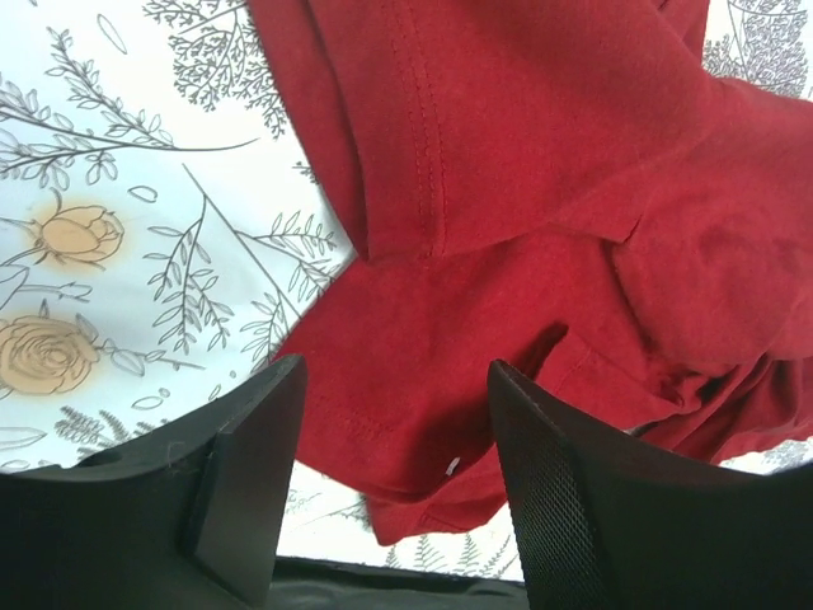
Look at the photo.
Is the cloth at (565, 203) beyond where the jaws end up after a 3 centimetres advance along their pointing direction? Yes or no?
Yes

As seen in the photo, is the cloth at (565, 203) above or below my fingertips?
Above

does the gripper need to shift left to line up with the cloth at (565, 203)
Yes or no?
No

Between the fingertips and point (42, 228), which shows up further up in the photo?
Point (42, 228)

